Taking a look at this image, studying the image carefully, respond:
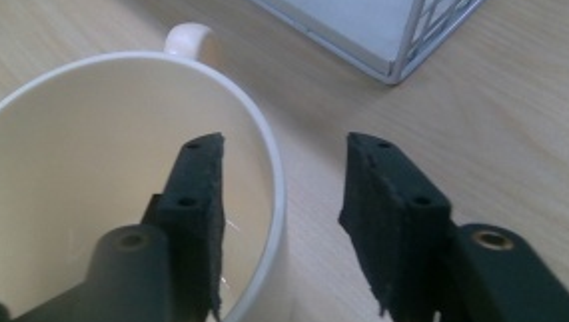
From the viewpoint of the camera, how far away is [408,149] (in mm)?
201

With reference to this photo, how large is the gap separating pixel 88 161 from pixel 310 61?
0.13 metres

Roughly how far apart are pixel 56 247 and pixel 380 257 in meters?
0.10

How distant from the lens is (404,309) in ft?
0.27

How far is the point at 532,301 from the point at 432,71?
17.9 cm

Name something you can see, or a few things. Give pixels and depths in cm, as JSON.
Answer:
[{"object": "mug", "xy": [94, 205], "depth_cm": 14.7}]

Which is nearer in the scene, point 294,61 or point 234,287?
point 234,287

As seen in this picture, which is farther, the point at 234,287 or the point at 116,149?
the point at 234,287

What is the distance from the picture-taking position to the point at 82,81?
113mm

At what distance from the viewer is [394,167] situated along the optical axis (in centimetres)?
8.7

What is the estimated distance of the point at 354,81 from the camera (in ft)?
0.72

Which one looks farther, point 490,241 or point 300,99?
point 300,99

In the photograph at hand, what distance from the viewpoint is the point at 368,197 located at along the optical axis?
0.299 ft

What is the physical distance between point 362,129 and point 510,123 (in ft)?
0.22

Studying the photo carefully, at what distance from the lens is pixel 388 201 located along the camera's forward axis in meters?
0.08

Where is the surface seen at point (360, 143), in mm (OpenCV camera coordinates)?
(17, -4, 98)

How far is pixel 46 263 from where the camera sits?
5.07 inches

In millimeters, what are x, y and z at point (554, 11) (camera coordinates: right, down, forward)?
(144, -81, 241)
